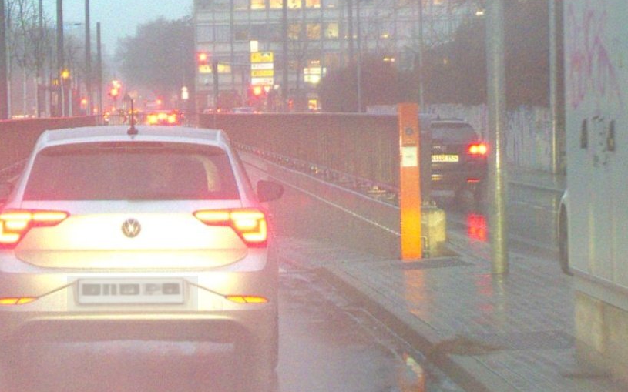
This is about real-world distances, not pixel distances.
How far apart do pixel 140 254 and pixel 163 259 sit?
128 millimetres

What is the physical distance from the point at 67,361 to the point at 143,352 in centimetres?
41

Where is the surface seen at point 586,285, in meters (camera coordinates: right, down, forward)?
(1.34, 0.43, 12.98)

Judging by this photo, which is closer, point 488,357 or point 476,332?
point 488,357

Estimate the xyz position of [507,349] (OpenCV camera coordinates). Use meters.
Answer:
(1.14, 0.90, 15.71)

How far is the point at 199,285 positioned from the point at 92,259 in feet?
1.99

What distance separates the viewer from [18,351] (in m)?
14.3

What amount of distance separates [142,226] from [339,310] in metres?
1.17

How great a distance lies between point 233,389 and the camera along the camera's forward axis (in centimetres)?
1446

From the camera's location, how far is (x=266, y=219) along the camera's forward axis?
14514 millimetres

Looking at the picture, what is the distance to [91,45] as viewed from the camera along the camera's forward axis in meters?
14.3

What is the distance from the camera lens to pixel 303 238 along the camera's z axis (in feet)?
47.3

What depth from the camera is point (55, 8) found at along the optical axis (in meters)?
14.2

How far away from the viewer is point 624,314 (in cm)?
1363

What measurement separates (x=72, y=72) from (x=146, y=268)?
114cm

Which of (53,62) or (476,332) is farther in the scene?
(476,332)

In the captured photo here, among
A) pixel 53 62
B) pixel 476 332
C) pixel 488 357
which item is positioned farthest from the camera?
pixel 476 332

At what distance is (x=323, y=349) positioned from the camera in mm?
14443

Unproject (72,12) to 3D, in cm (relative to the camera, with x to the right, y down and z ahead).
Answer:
(-132, -99, 1431)

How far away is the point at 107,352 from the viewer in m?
14.3

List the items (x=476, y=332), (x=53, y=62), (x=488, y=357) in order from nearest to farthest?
(x=53, y=62) → (x=488, y=357) → (x=476, y=332)

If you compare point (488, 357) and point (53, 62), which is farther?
point (488, 357)

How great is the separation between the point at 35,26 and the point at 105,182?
0.96m
